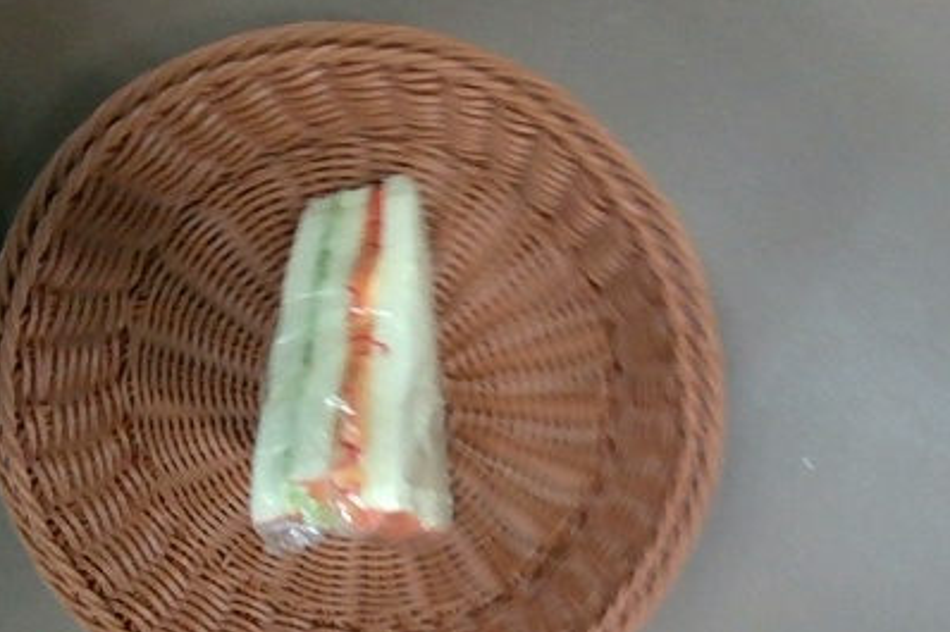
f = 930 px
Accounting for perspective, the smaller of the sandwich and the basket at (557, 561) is the sandwich.
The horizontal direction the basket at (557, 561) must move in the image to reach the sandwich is left.
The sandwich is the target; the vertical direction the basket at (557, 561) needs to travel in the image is up.
